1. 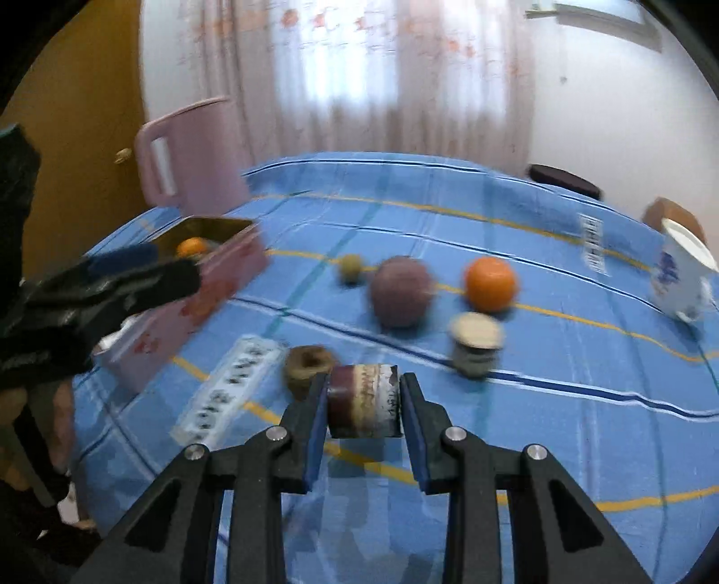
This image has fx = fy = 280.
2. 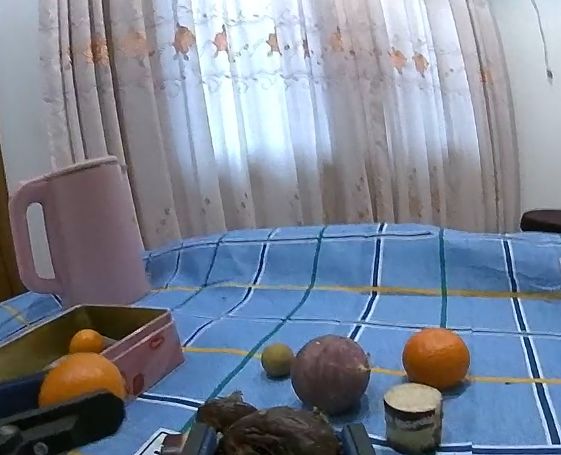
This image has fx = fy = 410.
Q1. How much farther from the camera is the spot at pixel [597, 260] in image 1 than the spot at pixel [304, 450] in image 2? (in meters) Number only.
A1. 0.166

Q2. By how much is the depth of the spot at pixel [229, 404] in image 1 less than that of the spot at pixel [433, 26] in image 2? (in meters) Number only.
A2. 1.700

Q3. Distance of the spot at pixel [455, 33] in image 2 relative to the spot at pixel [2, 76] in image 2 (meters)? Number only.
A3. 2.053

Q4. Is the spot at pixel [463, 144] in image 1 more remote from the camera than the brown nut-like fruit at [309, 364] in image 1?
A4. Yes

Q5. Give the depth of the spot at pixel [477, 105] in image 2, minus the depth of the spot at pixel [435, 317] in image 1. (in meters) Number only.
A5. 1.792

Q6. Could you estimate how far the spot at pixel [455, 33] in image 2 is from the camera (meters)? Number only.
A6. 1.891

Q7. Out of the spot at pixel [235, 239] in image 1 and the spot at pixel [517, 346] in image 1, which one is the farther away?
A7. spot at pixel [235, 239] in image 1

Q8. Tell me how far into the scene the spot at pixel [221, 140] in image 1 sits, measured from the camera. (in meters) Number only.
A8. 0.351

